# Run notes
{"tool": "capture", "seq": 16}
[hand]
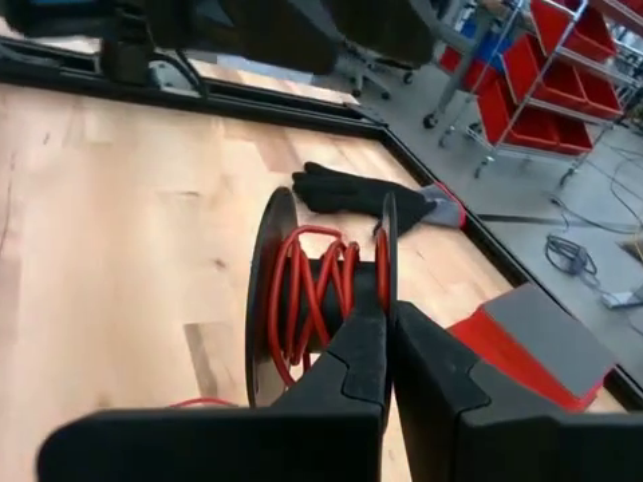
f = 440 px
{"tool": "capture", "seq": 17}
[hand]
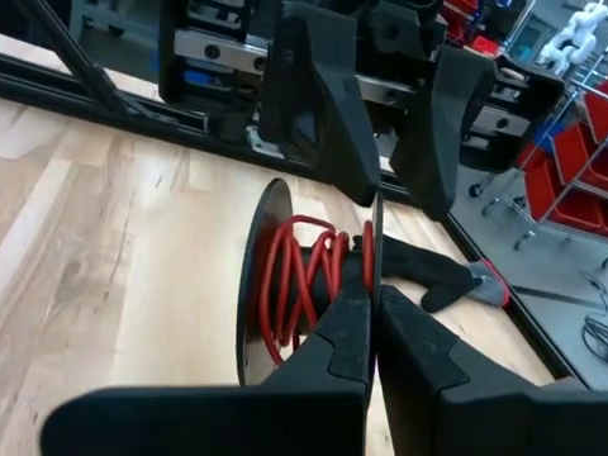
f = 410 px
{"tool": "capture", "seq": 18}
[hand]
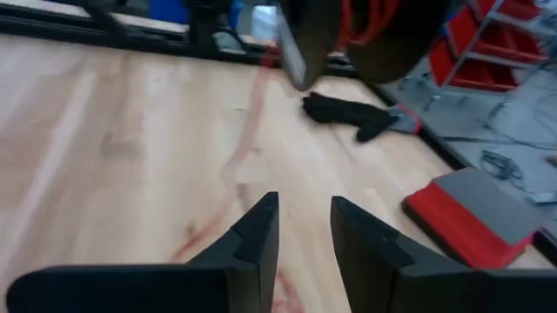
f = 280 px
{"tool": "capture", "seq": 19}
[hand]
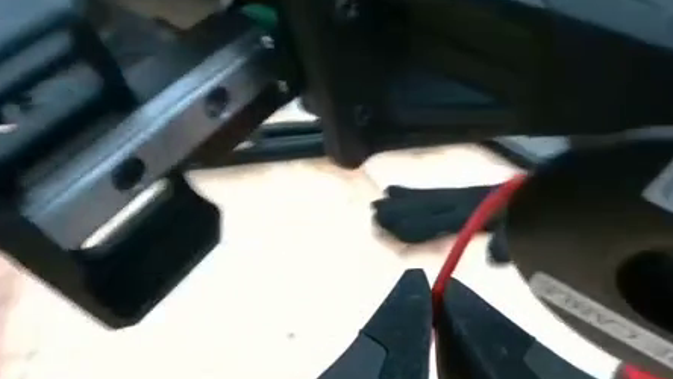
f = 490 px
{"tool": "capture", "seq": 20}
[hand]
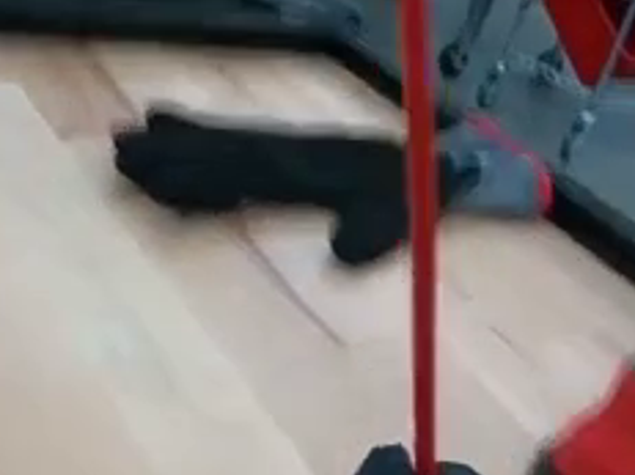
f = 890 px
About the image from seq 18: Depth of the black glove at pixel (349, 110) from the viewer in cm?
48.7 centimetres
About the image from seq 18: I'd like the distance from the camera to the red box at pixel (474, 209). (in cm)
29.2 centimetres
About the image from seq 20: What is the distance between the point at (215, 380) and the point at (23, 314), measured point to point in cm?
6.7 centimetres
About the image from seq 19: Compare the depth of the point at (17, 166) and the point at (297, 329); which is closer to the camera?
the point at (17, 166)
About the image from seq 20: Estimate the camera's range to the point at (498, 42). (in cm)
347.6 centimetres
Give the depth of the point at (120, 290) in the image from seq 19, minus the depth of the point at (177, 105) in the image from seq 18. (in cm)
-29.3 centimetres
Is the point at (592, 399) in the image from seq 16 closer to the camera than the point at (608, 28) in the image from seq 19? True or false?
false
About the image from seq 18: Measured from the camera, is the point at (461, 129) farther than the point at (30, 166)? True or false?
true
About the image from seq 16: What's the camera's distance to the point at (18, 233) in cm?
30.8 centimetres
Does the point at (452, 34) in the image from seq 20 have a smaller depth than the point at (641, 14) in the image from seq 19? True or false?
false
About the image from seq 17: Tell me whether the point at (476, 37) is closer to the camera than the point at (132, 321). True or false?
false
